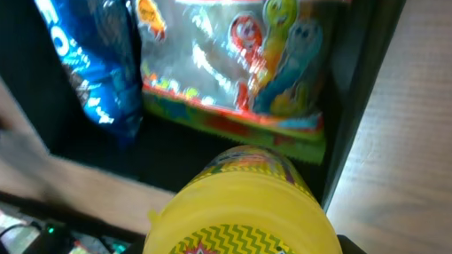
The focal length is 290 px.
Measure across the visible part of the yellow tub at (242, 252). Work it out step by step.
Physical span ≈ 4.8 cm
Edges: (151, 230), (333, 230)
Apparent span = 333 − 151 = 182 px
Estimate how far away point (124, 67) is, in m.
0.19
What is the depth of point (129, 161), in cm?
20.1
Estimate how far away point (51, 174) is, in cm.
43.0
